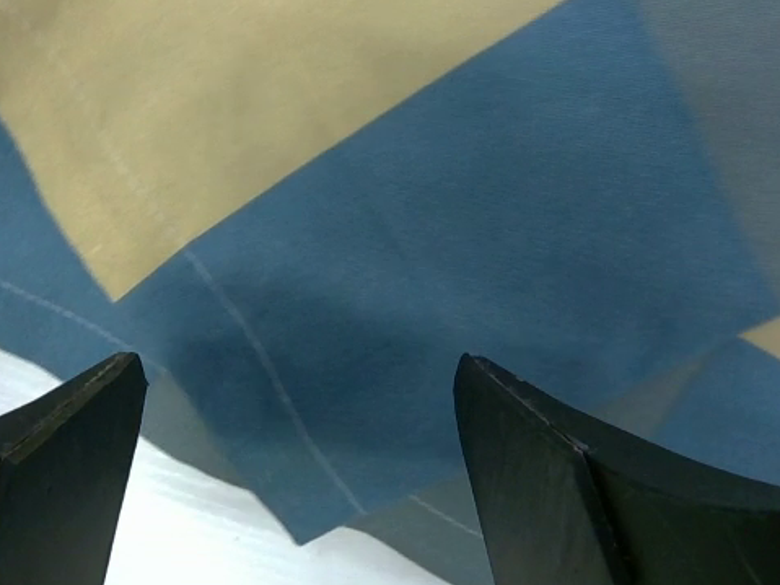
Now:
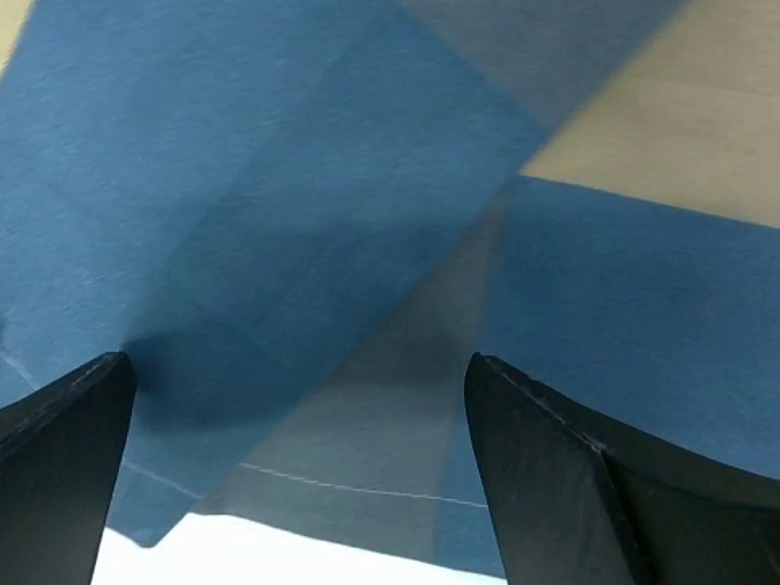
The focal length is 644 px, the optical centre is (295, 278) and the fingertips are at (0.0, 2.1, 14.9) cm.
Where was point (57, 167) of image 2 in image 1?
[388, 202]
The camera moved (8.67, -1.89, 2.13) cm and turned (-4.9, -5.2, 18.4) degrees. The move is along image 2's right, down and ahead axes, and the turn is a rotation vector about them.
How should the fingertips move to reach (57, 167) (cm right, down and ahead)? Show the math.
Same point in image 1: (388, 202)
Lens distortion: small
Corrected for the turn = (388, 202) rotated by (4.9, 5.2, -18.4) degrees = (411, 109)
Disparity in x = 411 − 57 = 354 px
Pixels from centre = 411 − 295 = 116 px
Depth = (focal length × move right − pixels from centre × move ahead) ÷ disparity = (644 × 8.67 − 116 × 2.13) ÷ 354 = (5583.48 − 247.08) ÷ 354 = 5336.4 ÷ 354 = 15.1 cm
Right of the camera = (x − centre x) × depth ÷ focal length = (57 − 295) × 15.1 ÷ 644 = -5.6 cm
Down from the camera = (y − centre y) × depth ÷ focal length = (167 − 278) × 15.1 ÷ 644 = -2.6 cm
Offset = (right, down, depth) − fingertips = (-5.6, -2.6, 15.1) − (0.0, 2.1, 14.9) = (-5.6, -4.7, 0.2) cm
Would the fingertips close on that exact spot? no
